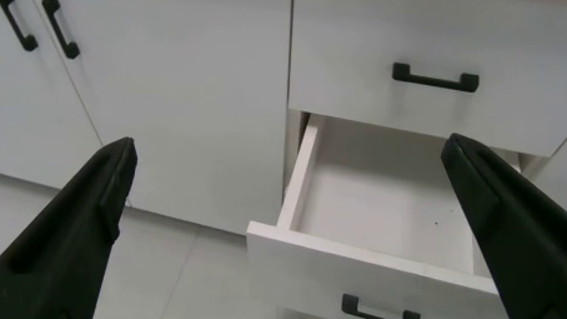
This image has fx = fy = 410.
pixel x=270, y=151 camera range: 71.5 cm
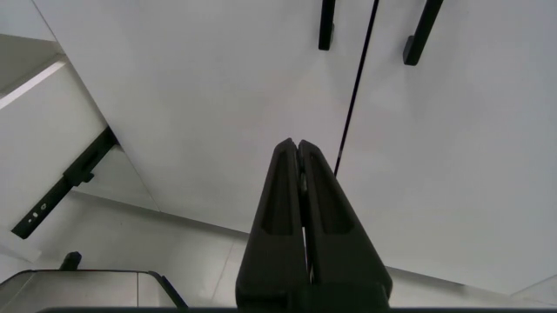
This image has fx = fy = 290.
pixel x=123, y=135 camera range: 50.5 cm
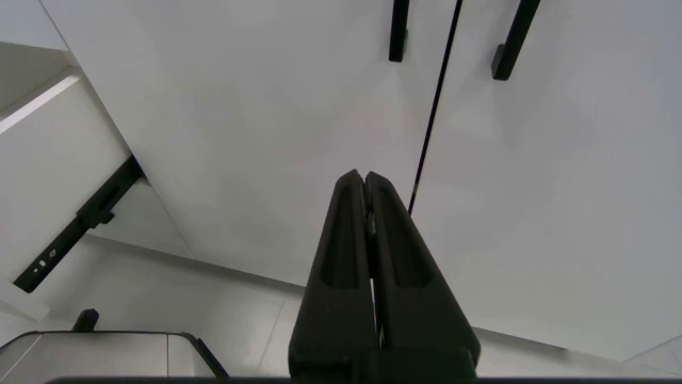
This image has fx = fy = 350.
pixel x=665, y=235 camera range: 36.4 cm
